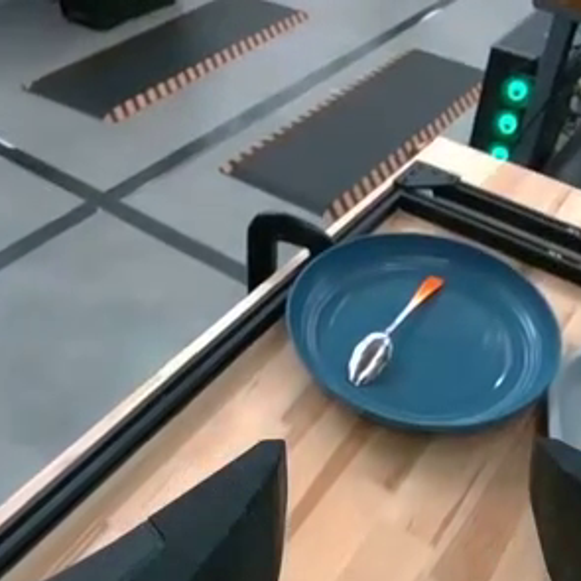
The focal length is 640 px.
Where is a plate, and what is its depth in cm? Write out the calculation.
Position in the image: (475, 363)
Endpoints: (290, 332), (558, 332)
Apparent span = 558 − 290 = 268 px
Actual span ≈ 24.3 cm
Depth = focal length × actual span ÷ apparent span = 640 × 24.3 ÷ 268 = 58.0 cm
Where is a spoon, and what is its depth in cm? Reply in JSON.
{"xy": [369, 357], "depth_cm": 57.5}
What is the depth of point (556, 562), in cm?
9.6
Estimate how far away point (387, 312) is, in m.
0.627
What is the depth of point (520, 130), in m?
2.164
